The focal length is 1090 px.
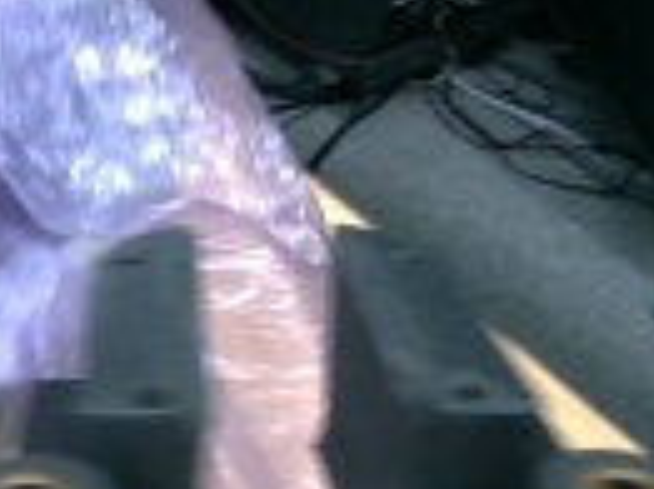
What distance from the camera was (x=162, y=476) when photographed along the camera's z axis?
0.08 metres

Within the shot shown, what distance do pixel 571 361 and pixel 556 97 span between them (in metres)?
0.70

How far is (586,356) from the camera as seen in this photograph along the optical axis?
1559 millimetres

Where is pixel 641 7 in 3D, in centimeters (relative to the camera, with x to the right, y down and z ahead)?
(49.5, -38.2, 183.0)

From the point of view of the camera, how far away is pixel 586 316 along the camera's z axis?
5.355 feet

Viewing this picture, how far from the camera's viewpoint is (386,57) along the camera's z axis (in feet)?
6.01

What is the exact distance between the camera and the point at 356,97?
71.75 inches

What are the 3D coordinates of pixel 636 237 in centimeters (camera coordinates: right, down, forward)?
(48.8, -1.3, 183.9)

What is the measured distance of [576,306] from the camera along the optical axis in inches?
64.47

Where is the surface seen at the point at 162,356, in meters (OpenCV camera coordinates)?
(-0.013, 0.009, 0.083)

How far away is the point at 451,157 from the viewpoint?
1842 millimetres

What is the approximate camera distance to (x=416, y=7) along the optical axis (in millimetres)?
1838

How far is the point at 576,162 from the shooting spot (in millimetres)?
1960
